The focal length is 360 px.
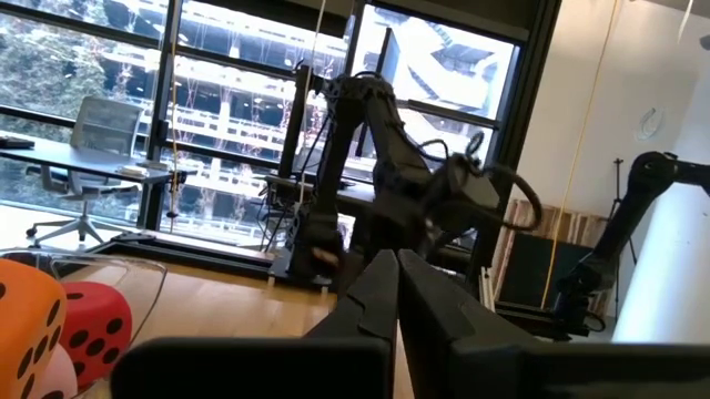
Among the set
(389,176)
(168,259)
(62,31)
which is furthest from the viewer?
(62,31)

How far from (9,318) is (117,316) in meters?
0.16

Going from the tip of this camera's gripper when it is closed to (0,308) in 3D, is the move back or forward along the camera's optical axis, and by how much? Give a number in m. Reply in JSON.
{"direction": "forward", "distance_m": 0.102}

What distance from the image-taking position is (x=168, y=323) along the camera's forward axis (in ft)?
1.72

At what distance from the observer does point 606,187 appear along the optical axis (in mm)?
2499

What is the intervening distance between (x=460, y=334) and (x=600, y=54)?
9.695ft

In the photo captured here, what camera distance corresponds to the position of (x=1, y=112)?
91.59 inches

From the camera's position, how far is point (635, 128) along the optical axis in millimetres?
2427

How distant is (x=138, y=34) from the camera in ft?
7.66

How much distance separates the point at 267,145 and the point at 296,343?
2543mm

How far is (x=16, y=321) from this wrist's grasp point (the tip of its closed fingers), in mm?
238

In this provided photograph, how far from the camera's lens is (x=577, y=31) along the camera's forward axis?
231.2 centimetres

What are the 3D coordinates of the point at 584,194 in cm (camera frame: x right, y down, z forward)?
(158.8, -6.1, 250.4)

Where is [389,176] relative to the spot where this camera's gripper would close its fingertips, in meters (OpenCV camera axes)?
(0.034, -0.056, 0.388)

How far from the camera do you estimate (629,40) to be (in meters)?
2.33

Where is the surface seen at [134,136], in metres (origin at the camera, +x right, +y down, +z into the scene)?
(-1.488, -0.442, 2.370)

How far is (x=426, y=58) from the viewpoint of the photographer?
94.25 inches

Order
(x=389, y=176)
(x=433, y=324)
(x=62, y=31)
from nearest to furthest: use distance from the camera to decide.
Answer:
(x=433, y=324) < (x=389, y=176) < (x=62, y=31)

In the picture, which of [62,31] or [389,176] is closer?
[389,176]

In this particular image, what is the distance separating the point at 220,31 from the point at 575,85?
2.38 meters

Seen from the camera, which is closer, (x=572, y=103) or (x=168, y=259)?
(x=168, y=259)

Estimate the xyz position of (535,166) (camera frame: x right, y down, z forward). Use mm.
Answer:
(1215, -250, 2452)

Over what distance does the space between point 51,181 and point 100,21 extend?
43.21 inches

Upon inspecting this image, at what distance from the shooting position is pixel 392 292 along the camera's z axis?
77 millimetres

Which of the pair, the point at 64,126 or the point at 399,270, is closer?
the point at 399,270

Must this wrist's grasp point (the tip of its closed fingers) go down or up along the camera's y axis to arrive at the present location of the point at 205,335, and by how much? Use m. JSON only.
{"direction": "down", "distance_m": 0.168}

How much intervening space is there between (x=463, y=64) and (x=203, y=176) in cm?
193.6
